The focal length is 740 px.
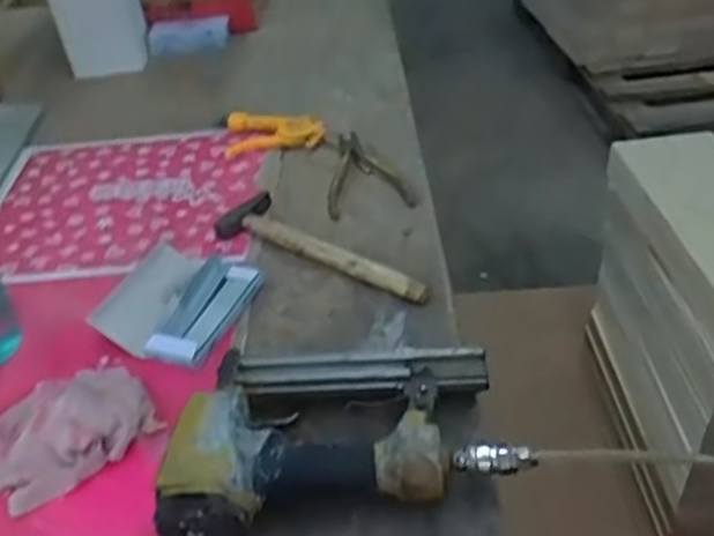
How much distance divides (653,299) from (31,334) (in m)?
0.582

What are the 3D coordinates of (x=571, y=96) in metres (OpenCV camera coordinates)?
(0.670, -0.536, 2.328)

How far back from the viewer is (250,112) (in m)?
0.956

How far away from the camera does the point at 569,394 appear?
3.095ft

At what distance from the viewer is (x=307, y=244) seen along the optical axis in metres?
0.752

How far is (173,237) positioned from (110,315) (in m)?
0.157

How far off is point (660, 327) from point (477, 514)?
27.1cm

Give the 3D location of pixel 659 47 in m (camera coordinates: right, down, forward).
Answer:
(0.923, -0.673, 2.276)

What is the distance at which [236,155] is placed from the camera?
0.919 metres

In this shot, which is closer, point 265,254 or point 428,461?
point 428,461

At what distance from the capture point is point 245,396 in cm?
56.3

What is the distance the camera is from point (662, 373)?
677 millimetres

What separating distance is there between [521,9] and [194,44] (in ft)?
5.677

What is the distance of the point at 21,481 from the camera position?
572 millimetres

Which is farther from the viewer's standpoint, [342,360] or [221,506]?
[342,360]

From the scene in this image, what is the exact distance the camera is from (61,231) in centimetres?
83.5

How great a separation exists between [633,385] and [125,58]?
875 mm

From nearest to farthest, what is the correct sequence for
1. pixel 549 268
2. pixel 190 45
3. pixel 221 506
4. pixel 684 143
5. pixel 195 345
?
pixel 221 506 → pixel 195 345 → pixel 684 143 → pixel 190 45 → pixel 549 268

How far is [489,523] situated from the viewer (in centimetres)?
51.0

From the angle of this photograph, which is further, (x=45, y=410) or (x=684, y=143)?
(x=684, y=143)

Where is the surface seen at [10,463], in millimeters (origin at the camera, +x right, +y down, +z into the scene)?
(-271, 154, 584)

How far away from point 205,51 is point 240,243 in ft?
1.782

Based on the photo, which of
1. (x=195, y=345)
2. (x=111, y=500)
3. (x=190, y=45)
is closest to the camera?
(x=111, y=500)
